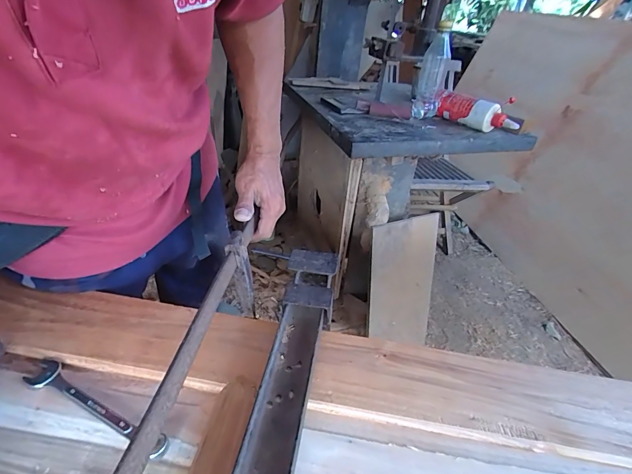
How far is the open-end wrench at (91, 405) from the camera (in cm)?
38.5
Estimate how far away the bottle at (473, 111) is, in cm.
88.9
